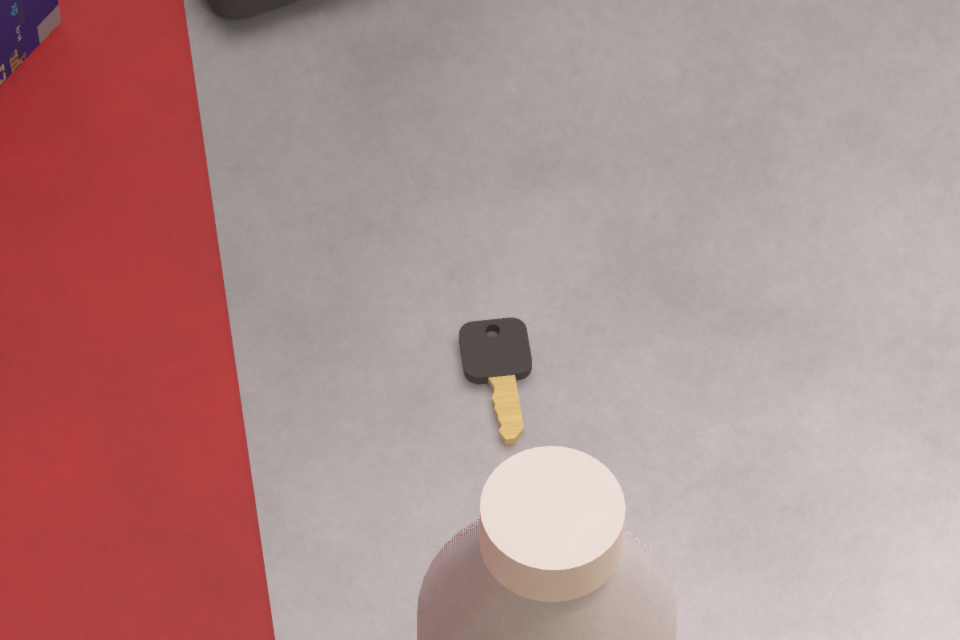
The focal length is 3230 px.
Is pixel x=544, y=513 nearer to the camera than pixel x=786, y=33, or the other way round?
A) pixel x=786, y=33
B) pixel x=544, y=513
B) pixel x=544, y=513
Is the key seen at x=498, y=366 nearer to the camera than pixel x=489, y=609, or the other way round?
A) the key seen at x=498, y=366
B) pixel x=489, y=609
B) pixel x=489, y=609
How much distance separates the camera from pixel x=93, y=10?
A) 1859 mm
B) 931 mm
B) 931 mm
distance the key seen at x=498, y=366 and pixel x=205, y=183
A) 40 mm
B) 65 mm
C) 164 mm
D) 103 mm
D) 103 mm
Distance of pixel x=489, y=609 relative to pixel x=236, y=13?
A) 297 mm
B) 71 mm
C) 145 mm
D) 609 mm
A) 297 mm
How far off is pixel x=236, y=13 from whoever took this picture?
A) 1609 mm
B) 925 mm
B) 925 mm
